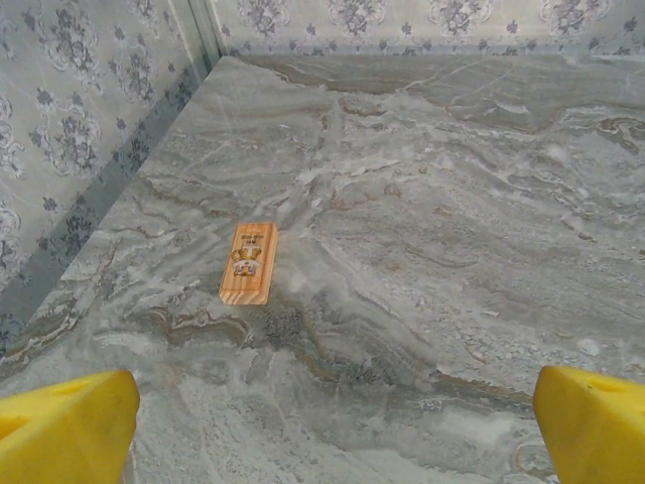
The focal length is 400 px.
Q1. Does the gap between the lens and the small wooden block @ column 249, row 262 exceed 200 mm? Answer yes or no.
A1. Yes

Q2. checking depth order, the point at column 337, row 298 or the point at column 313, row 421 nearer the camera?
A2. The point at column 313, row 421, by the look of it.

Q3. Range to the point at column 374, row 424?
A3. It's 208 mm away.

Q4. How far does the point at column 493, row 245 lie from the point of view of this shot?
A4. 272 mm, roughly.

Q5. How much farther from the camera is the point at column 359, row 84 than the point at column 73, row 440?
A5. Around 350 mm, I think.

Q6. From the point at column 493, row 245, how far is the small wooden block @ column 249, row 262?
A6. Around 167 mm.

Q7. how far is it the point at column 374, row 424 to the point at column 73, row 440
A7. Close to 164 mm.

